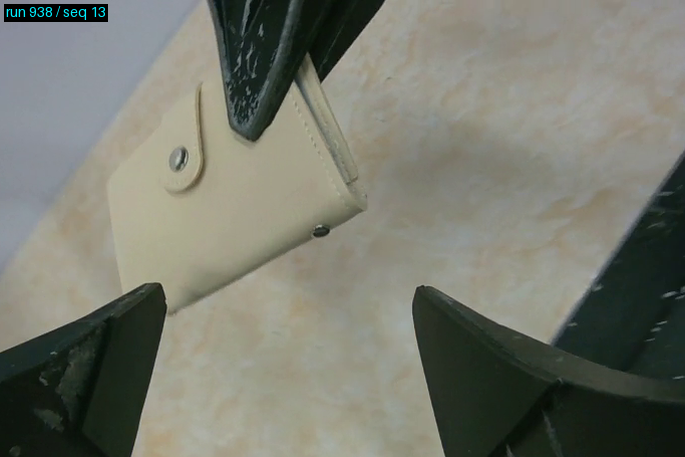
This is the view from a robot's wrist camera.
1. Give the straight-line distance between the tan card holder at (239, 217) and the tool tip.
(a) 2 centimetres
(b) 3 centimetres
b
